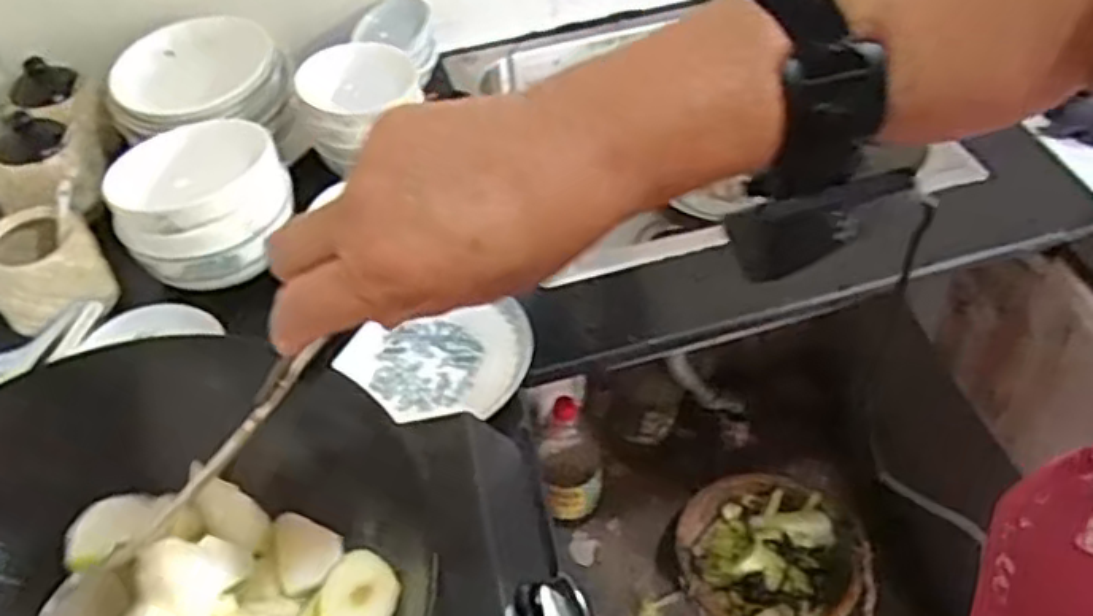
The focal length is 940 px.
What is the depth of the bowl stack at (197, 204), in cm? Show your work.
Opposite edges: (102, 197), (293, 197)
True size ≈ 17.0 cm
Apparent size = 293 - 102 = 191 px
Depth = focal length · true size / apparent size = 940 · 17.0 / 191 = 83.7 cm
